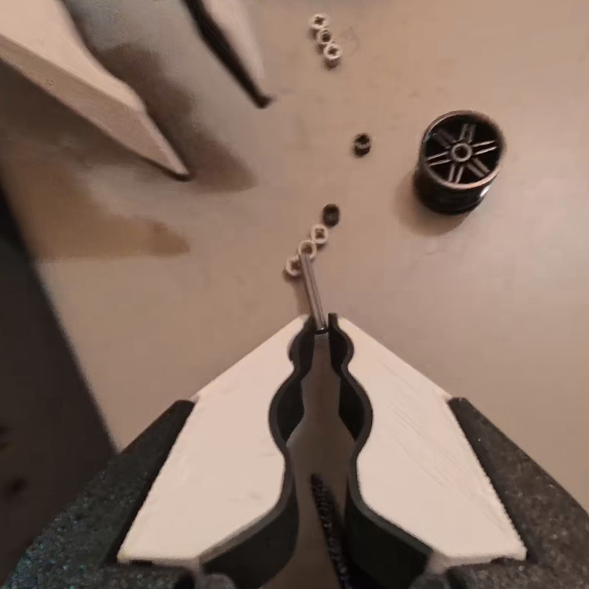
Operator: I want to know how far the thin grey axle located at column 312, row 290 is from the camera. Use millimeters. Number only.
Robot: 163
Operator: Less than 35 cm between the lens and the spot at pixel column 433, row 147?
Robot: yes
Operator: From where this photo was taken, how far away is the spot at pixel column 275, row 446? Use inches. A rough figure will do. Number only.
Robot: 3
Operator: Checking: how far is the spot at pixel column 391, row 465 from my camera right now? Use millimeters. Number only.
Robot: 73
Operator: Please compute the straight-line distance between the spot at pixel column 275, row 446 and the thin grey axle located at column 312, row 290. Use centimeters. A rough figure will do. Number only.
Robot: 9
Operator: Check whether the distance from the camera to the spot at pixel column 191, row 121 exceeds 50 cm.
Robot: no
